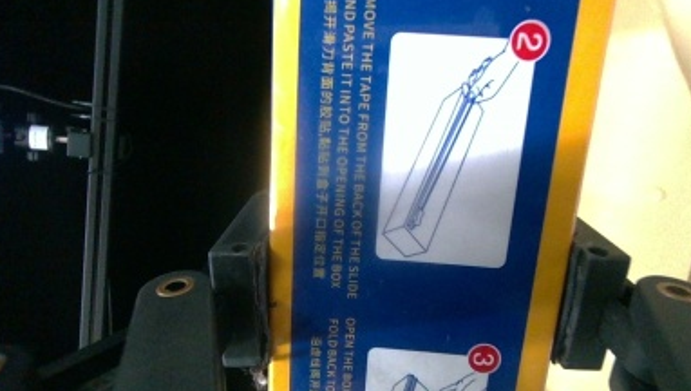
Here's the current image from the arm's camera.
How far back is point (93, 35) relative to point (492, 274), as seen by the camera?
0.641 meters

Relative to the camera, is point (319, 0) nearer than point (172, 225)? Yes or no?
yes

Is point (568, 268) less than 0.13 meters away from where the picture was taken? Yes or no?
yes

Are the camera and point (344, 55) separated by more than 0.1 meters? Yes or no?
no

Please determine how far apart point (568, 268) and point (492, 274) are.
0.015 meters

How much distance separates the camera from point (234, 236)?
0.077 meters

